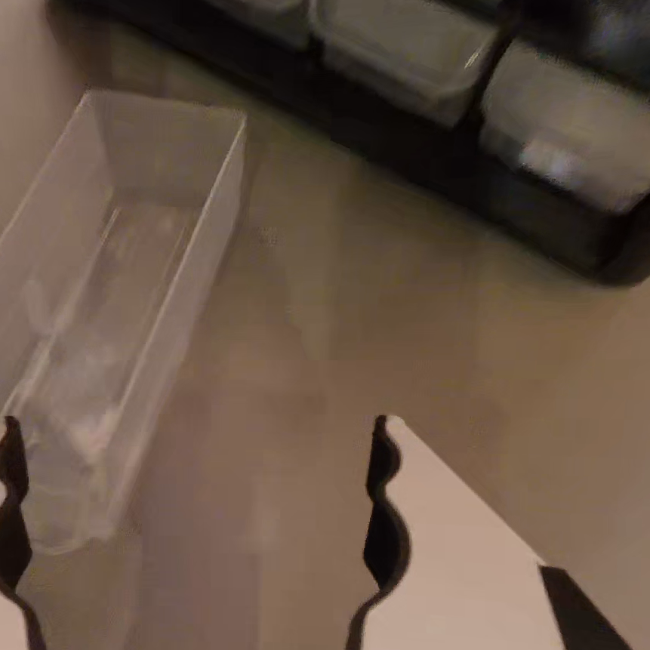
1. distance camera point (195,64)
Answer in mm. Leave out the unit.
271
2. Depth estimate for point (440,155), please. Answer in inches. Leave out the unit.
9.3
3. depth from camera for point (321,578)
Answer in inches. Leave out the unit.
7.5
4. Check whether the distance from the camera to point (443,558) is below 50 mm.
No.
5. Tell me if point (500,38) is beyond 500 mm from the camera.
No.
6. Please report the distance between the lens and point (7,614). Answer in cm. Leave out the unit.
6.6
